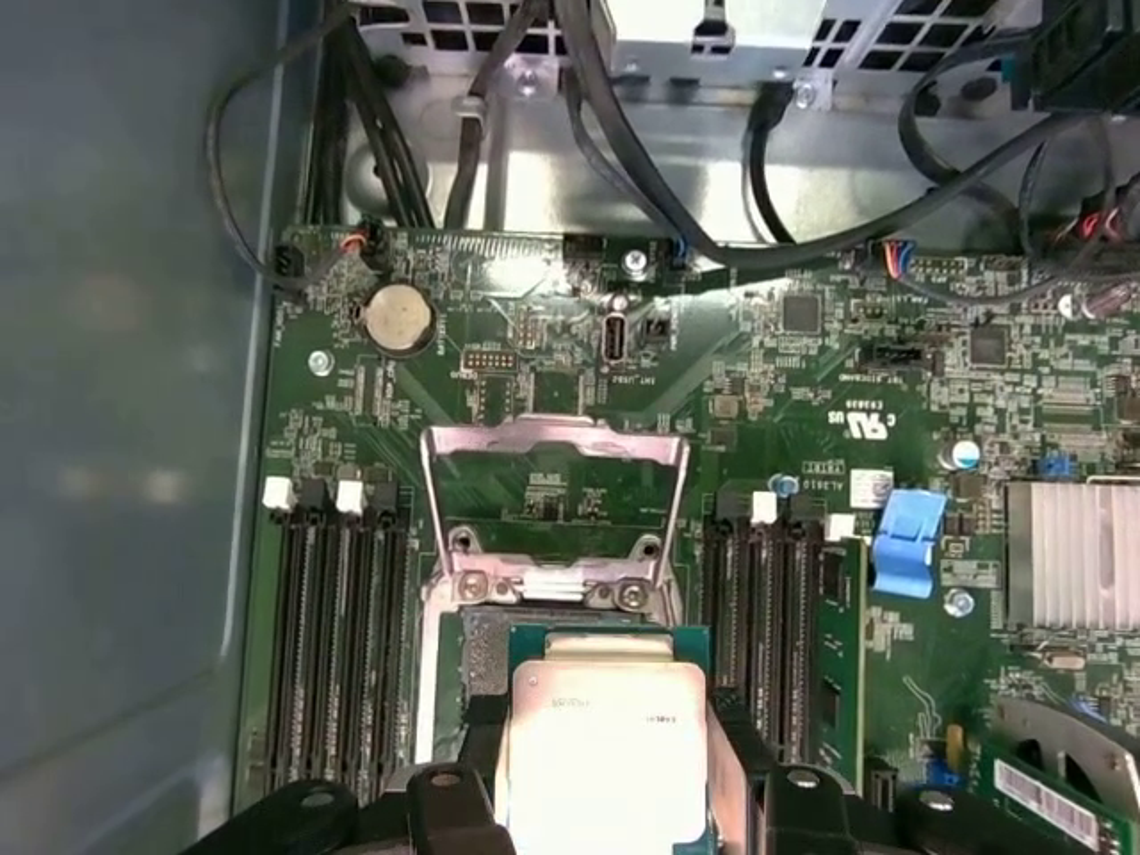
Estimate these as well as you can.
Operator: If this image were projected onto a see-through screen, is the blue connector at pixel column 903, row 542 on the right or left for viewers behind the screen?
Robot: left
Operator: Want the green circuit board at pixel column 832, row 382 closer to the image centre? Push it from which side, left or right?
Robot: right
